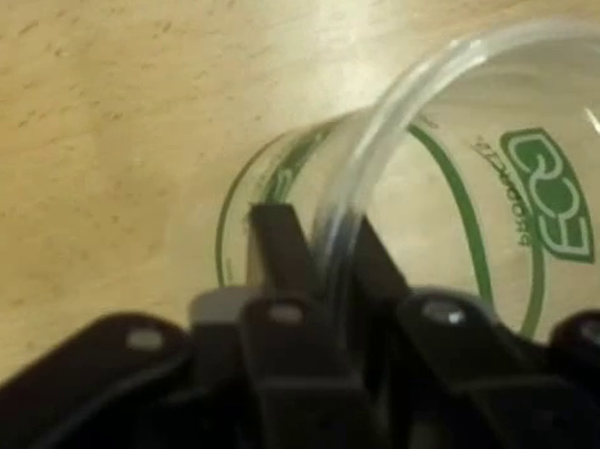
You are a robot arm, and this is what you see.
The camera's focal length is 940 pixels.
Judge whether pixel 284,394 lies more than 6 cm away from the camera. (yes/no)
yes
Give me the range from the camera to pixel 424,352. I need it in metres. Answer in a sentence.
Pixel 424,352 is at a depth of 0.120 m.
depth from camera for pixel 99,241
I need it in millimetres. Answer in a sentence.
In this image, the depth of pixel 99,241 is roughly 279 mm.
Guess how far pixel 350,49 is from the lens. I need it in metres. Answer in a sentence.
Relative to the camera, pixel 350,49 sits at a depth of 0.320 m.
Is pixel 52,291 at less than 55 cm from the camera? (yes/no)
yes
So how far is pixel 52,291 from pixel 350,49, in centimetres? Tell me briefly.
Straight-line distance, pixel 52,291 to pixel 350,49: 12.8 cm.
